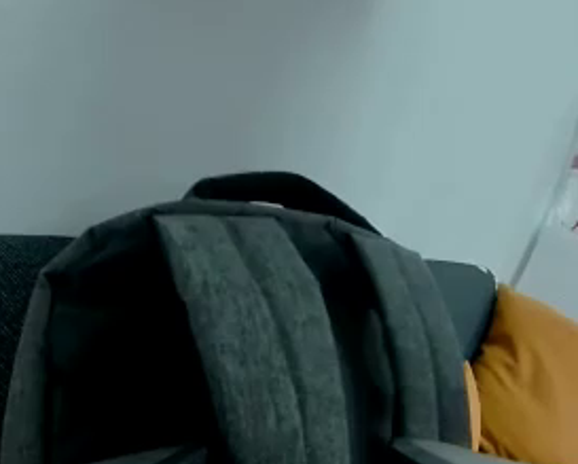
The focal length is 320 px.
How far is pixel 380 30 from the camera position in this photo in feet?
0.944

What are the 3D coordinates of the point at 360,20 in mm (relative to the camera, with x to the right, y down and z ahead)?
(63, -194, 271)

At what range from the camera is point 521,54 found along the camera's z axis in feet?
1.598

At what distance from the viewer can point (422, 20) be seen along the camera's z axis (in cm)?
31.6

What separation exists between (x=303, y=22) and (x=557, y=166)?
1.060 m

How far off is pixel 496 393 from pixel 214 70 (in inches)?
24.11

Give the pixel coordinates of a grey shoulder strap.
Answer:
(276, 460)

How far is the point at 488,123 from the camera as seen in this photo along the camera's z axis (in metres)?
0.480

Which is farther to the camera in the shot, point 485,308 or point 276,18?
point 485,308

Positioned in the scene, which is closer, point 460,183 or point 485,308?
point 460,183

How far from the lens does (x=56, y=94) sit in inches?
6.34

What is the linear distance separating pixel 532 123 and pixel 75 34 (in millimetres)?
809

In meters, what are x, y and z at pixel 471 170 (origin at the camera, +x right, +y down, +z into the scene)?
(0.298, -0.110, 0.493)

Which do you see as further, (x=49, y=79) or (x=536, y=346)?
(x=536, y=346)

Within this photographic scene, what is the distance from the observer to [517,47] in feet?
1.542

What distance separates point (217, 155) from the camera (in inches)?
9.27

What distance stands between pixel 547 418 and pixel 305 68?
613 millimetres

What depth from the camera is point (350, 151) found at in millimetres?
316
